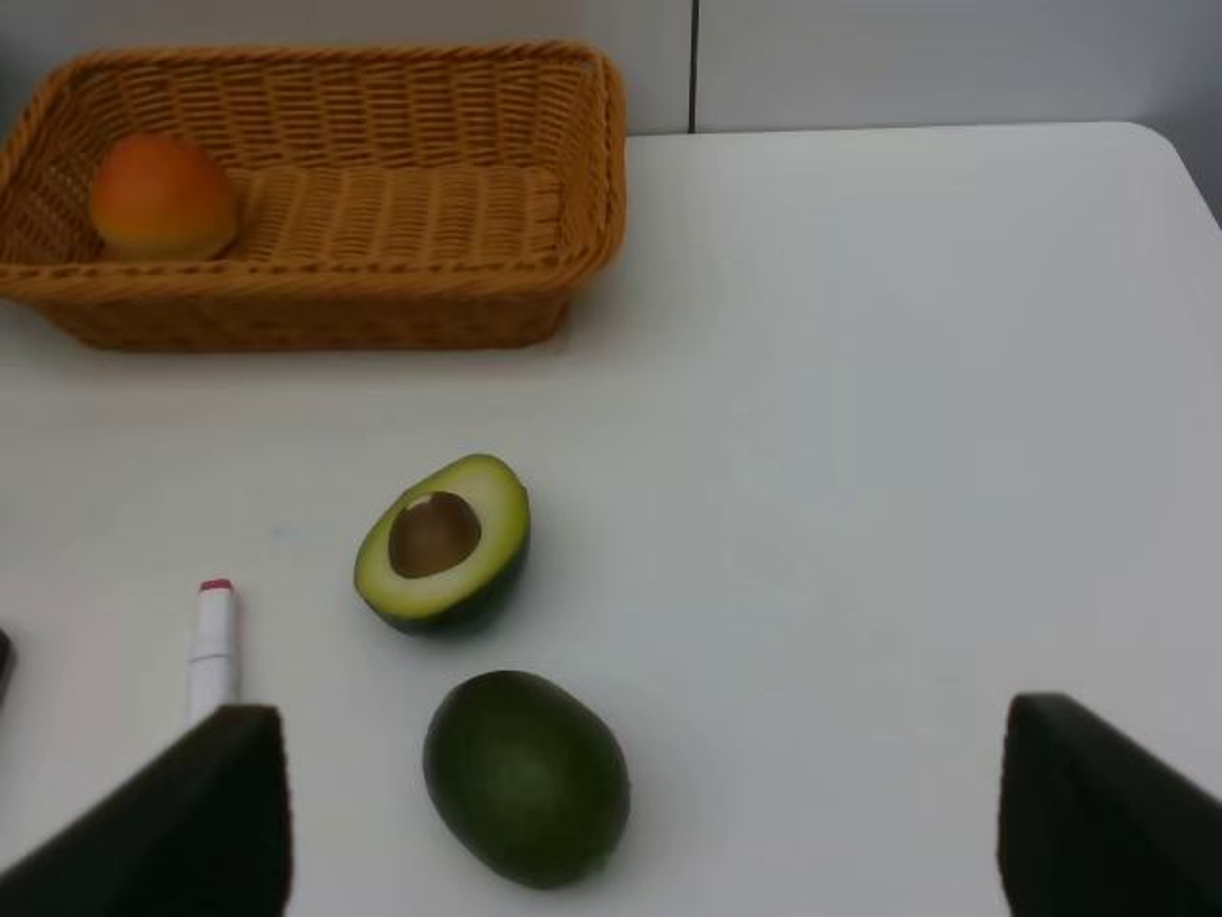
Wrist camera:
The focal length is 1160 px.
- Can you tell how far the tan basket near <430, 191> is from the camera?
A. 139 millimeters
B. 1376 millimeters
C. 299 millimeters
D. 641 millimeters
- D
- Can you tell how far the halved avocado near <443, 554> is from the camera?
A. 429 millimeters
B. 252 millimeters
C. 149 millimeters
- A
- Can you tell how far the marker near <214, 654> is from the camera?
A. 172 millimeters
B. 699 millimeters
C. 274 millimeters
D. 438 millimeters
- D
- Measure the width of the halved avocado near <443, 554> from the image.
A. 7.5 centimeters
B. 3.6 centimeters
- A
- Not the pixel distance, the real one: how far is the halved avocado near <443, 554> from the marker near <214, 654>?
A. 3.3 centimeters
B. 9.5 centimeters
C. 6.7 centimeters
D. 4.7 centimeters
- B
